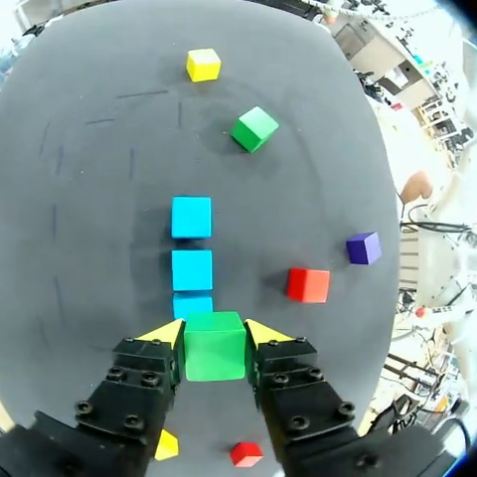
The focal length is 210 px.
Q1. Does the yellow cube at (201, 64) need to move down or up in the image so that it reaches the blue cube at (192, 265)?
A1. down

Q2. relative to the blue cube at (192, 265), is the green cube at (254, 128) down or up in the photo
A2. up

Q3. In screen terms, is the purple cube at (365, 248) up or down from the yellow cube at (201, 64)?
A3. down

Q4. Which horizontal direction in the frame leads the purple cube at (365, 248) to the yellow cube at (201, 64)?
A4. left

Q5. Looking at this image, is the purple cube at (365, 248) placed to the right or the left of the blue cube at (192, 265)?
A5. right

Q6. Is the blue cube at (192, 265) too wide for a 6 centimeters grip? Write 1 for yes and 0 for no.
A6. 0

